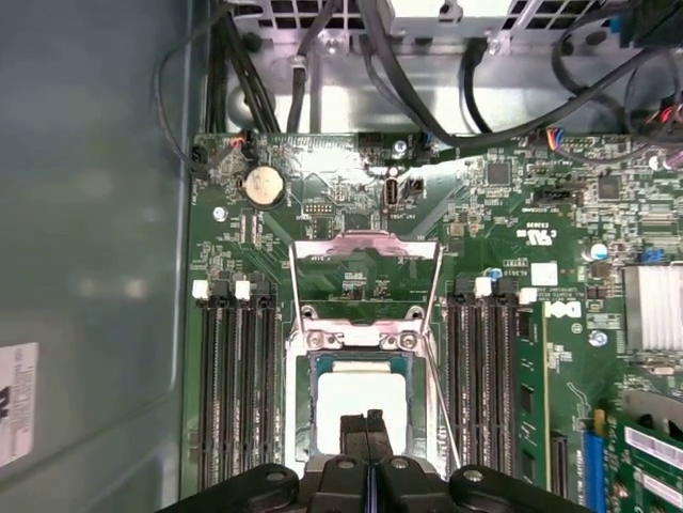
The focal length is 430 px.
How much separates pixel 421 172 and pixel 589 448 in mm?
161

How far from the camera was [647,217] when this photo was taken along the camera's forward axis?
219mm

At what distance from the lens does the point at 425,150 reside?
213 millimetres

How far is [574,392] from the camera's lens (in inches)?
8.35

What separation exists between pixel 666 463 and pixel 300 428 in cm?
15.3

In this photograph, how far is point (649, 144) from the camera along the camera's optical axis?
8.59 inches

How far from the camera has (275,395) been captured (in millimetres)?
213

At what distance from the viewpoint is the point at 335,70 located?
244 millimetres

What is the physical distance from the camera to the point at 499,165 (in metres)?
0.223

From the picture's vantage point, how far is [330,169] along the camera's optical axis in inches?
8.84

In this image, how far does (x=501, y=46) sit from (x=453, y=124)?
55 mm

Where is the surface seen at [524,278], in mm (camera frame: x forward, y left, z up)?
(218, -96, -9)

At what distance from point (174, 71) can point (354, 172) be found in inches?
4.04

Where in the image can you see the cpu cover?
[366,243]

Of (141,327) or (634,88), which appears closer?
(141,327)

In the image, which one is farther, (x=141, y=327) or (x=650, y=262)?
(x=650, y=262)

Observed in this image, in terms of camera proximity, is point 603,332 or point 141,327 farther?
point 603,332

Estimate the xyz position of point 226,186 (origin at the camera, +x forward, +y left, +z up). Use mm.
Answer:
(225, 60, 39)
